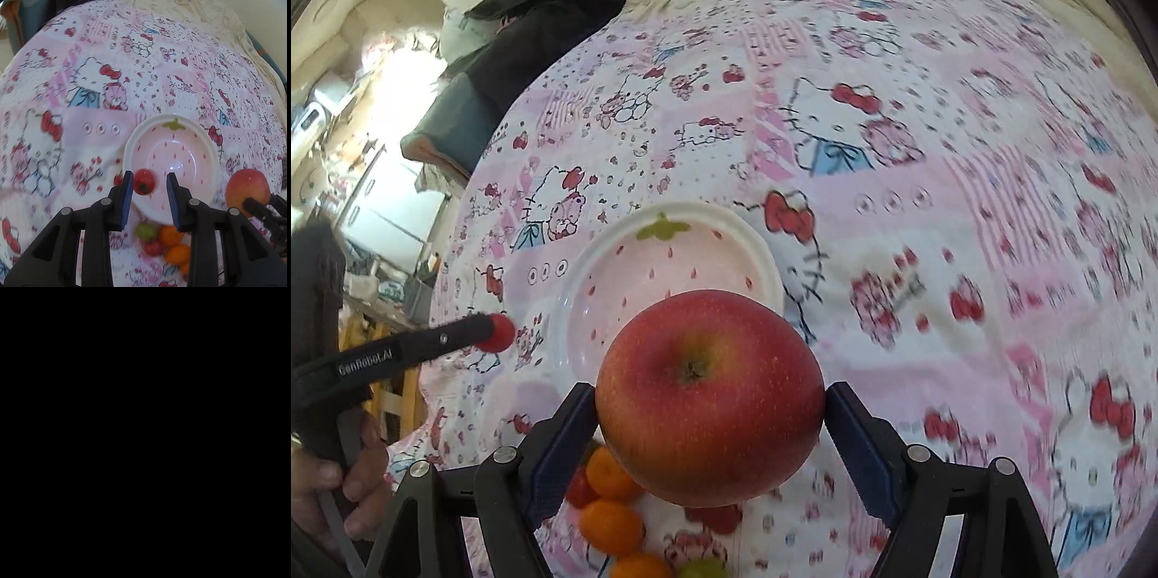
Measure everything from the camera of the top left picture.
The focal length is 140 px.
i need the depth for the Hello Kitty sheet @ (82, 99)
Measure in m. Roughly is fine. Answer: I'd say 0.19 m.
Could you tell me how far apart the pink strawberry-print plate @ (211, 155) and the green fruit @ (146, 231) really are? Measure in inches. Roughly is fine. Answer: It comes to 8 in.
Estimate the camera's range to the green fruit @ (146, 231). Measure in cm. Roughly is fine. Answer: Around 17 cm.
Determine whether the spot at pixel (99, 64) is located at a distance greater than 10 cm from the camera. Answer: yep
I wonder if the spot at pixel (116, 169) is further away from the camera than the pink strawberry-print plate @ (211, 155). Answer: nope
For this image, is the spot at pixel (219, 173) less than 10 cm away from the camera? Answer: nope
